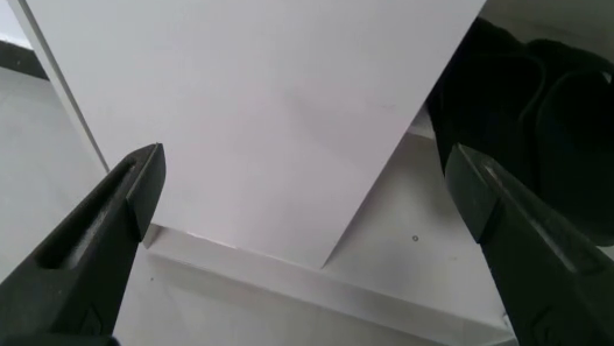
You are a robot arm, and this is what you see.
- Which one is less deep in the scene, the spot at (x=572, y=306) or the spot at (x=186, y=185)?
A) the spot at (x=572, y=306)
B) the spot at (x=186, y=185)
- A
- Out of the spot at (x=460, y=124) and the spot at (x=542, y=273), which is closer in?
A) the spot at (x=542, y=273)
B) the spot at (x=460, y=124)
- A
- Quick check: how far is the spot at (x=452, y=292) from the spot at (x=460, y=133)?
A) 24.4 cm
B) 39.8 cm
- A
- Camera distance of the spot at (x=452, y=292)?
A) 72.9 cm
B) 45.9 cm
- B
- What's the front-to-back distance from the spot at (x=36, y=322) to the spot at (x=460, y=133), relative to the camera?
A) 23.6 cm
B) 11.2 cm
- A
- What's the spatial distance between the spot at (x=36, y=322) and the spot at (x=542, y=273)?
A) 9.7 cm
B) 16.7 cm
- A
- What's the length of the vector from the spot at (x=572, y=306) to the spot at (x=460, y=124)?
A) 24.0 cm
B) 7.6 cm
C) 4.3 cm
D) 13.5 cm
- A
